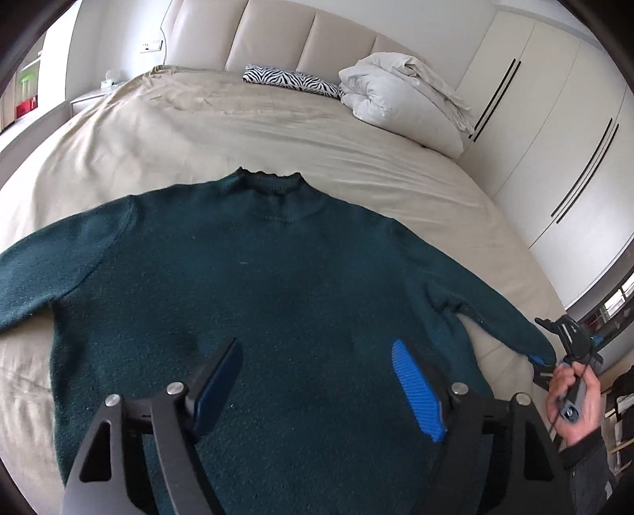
Query: How long would a straight line from the surface at (205, 275) to the surface at (394, 109) be?
Result: Approximately 1.029 metres.
Query: From where this photo was taken, how far away is the surface at (409, 480)?
Result: 0.172 metres, roughly.
Query: What is the depth value of the surface at (205, 275)?
Result: It's roughly 0.237 metres from the lens.
Query: Okay, the surface at (256, 288) versus the surface at (409, 191): which one's closer to the camera?
Result: Going with the surface at (256, 288).
Query: Give me the depth of the surface at (394, 109).
Result: It's 0.828 metres away.
Query: how far is it the surface at (256, 288) to the surface at (480, 382)
Result: 0.299 metres or so.
Query: How long would a straight line from the surface at (409, 191) to the surface at (409, 480) be?
Result: Just about 0.561 metres.
Query: I want to know how far the surface at (480, 382) is from the camera.
Result: The surface at (480, 382) sits about 0.245 metres away.
